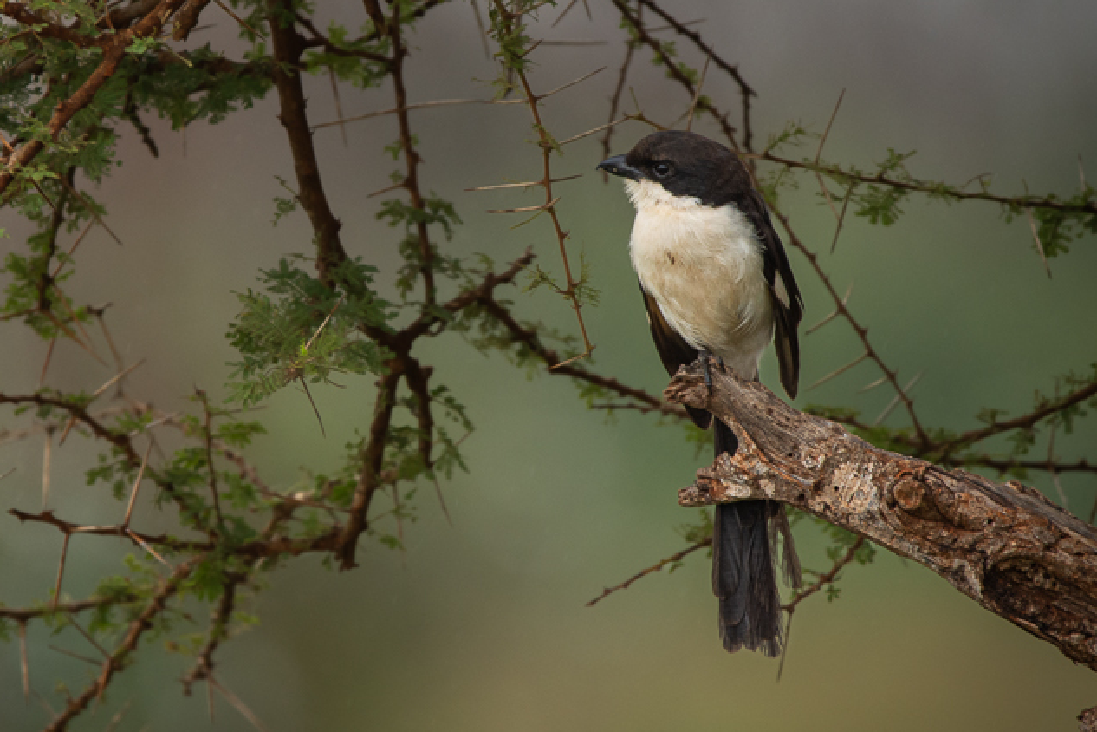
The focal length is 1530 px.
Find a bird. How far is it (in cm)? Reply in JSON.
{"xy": [730, 323], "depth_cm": 58.8}
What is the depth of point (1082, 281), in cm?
79.2
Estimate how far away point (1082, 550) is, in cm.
40.8
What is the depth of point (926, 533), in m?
0.422
